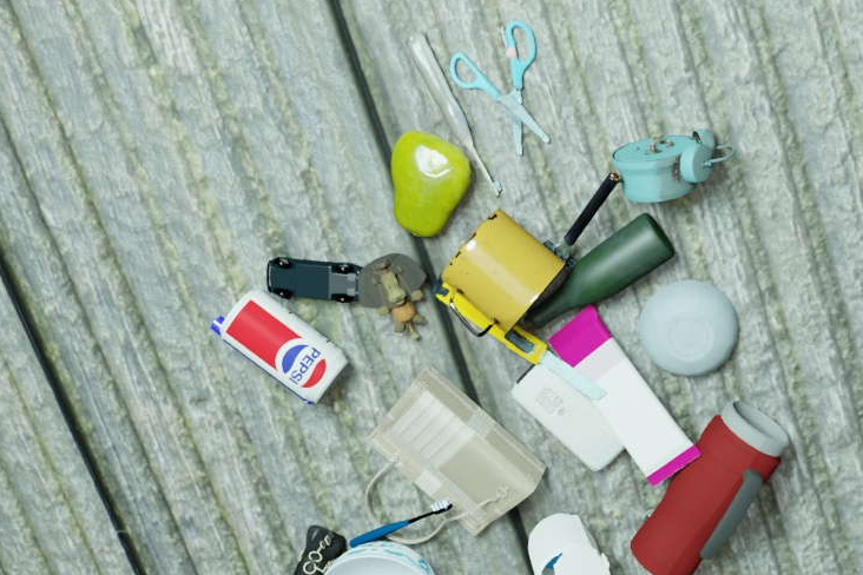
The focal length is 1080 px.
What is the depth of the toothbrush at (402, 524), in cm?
123.5
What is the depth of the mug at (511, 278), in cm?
112.0
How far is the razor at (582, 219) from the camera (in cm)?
110.5
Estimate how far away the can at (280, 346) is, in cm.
119.6
